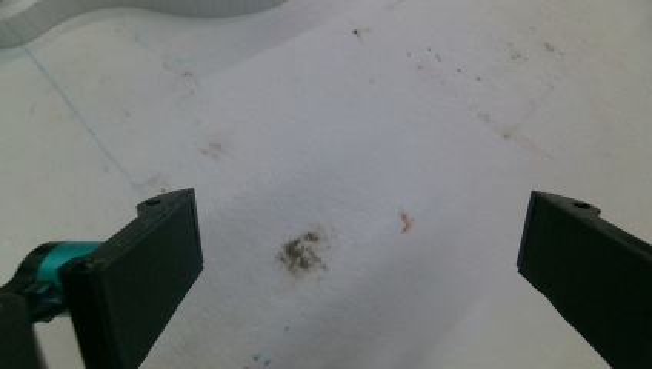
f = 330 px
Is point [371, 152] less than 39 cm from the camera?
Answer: yes
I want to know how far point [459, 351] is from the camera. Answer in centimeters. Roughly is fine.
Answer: 15
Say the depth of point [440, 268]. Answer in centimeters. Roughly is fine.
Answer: 16
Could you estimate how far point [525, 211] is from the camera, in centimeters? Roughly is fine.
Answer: 18
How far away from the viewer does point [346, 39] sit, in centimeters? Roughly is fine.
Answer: 23
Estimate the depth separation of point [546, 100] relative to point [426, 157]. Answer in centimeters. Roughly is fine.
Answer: 3
